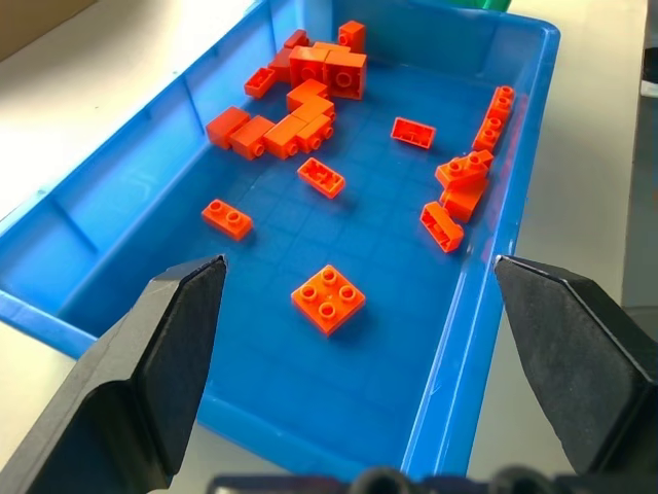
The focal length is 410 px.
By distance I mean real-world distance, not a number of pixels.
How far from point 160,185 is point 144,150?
2.9 centimetres

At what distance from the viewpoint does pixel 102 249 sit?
0.792ft

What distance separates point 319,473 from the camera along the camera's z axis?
0.136 meters

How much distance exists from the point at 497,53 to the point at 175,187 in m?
0.268

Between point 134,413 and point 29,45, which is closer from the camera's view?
point 134,413

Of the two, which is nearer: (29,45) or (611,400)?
(611,400)

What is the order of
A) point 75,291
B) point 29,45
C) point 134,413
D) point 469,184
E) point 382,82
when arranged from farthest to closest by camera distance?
point 29,45
point 382,82
point 469,184
point 75,291
point 134,413

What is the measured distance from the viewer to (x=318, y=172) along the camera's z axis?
0.277 m

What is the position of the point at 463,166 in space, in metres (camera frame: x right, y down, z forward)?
(0.085, -0.053, 0.258)

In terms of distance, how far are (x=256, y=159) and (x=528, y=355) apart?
24.2 cm

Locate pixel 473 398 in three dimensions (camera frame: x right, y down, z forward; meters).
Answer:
(0.053, 0.055, 0.149)

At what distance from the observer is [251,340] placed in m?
0.217

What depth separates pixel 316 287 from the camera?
0.733 feet

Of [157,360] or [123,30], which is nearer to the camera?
[157,360]

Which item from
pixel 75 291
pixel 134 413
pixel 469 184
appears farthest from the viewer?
pixel 469 184

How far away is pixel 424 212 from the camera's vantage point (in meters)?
0.256

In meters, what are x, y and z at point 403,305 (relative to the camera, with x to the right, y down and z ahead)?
(0.041, 0.031, 0.228)

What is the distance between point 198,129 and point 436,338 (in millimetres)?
215

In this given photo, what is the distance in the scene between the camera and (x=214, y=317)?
0.094 meters

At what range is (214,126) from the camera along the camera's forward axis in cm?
29.3

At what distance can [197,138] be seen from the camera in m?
0.292

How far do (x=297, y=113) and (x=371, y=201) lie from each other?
8.9 cm

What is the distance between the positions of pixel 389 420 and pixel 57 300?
189mm
